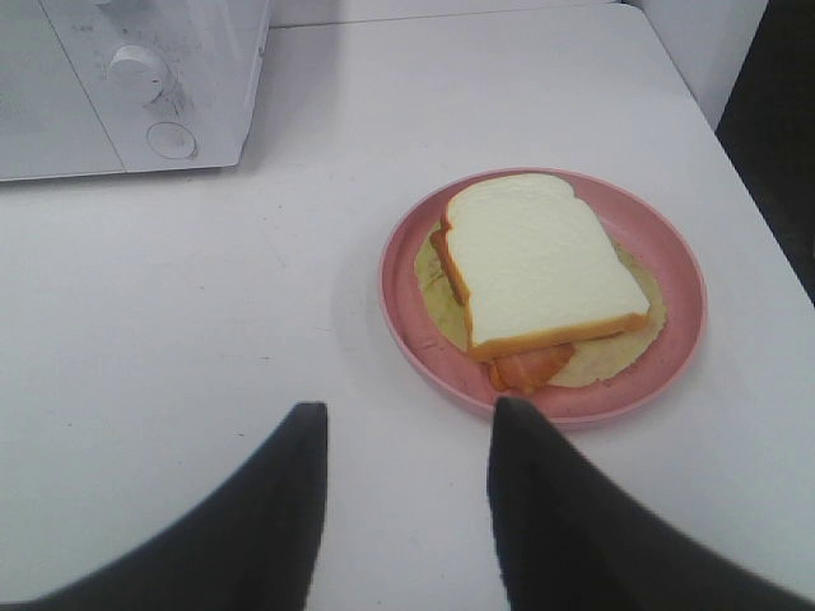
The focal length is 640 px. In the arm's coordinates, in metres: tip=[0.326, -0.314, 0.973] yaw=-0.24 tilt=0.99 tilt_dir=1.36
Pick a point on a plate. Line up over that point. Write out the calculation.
Plate: at (397, 287)
Where the gripper would land: below the picture
Gap right in the picture: about -0.012 m
Gap up in the picture: about 0.207 m
Picture right, in the arm's axes = (cos(yaw), sin(yaw)) = (cos(-0.24), sin(-0.24)) = (0.971, -0.238)
Picture up, in the arm's axes = (-sin(yaw), cos(yaw)) = (0.238, 0.971)
Move = gap right * picture right + gap up * picture up = -0.012 * (0.971, -0.238) + 0.207 * (0.238, 0.971) = (0.038, 0.204) m
Goal = tip + move = (0.326, -0.314) + (0.038, 0.204) = (0.364, -0.110) m
Distance to move = sqrt(0.038^2 + 0.204^2) = 0.208 m
Lined up already (within 0.02 m)? 0.208 >= 0.02, so no
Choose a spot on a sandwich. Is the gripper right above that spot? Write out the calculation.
Sandwich: at (543, 261)
Where the gripper would land: below the picture
Gap right in the picture: about 0.082 m
Gap up in the picture: about 0.197 m
Picture right, in the arm's axes = (cos(yaw), sin(yaw)) = (cos(-0.24), sin(-0.24)) = (0.971, -0.238)
Picture up, in the arm's axes = (-sin(yaw), cos(yaw)) = (0.238, 0.971)
Move = gap right * picture right + gap up * picture up = 0.082 * (0.971, -0.238) + 0.197 * (0.238, 0.971) = (0.127, 0.172) m
Goal = tip + move = (0.326, -0.314) + (0.127, 0.172) = (0.453, -0.142) m
Distance to move = sqrt(0.127^2 + 0.172^2) = 0.214 m
Lined up (within 0.02 m)? 0.214 >= 0.02, so no
